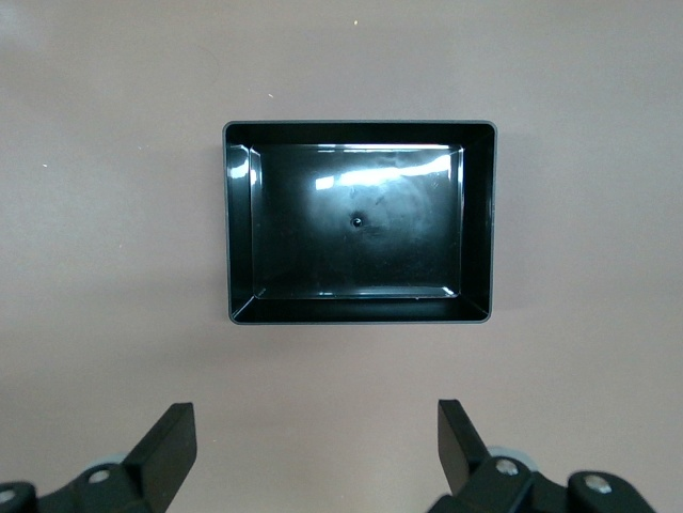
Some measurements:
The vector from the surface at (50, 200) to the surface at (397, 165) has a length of 492 millimetres.
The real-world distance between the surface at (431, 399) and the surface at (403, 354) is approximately 82 millimetres.
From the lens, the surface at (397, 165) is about 576 millimetres away.
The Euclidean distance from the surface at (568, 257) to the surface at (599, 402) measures 228 millimetres.
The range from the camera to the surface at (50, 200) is 579 millimetres.
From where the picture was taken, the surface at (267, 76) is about 561 millimetres away.
